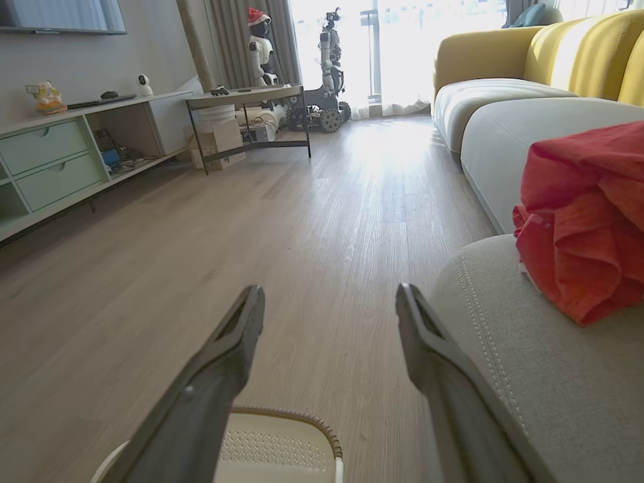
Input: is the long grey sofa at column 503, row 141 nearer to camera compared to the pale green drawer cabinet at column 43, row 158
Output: yep
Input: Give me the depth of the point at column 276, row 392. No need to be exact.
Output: 0.7 metres
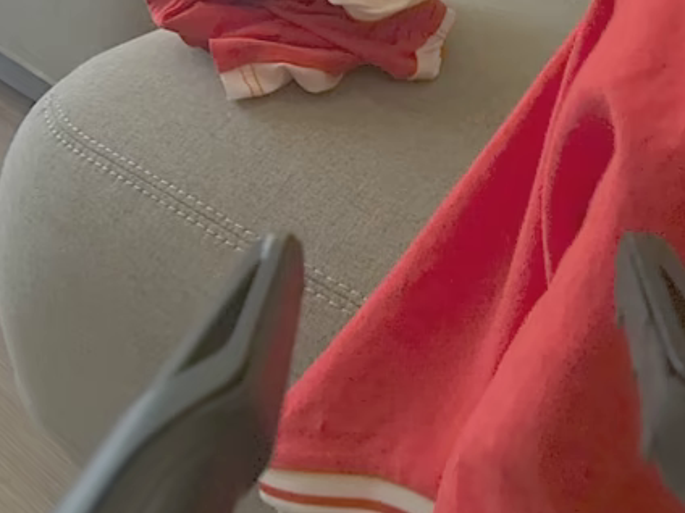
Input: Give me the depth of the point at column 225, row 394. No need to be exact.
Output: 0.1 metres
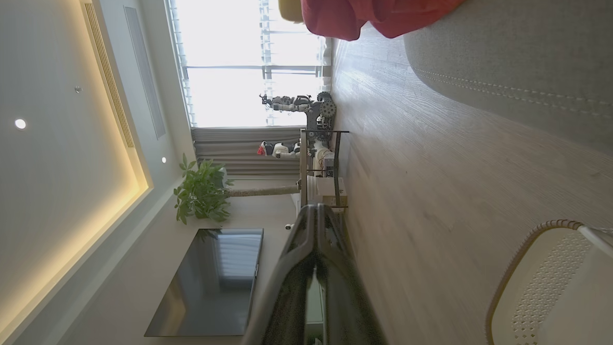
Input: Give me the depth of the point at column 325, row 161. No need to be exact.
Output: 3.1 metres
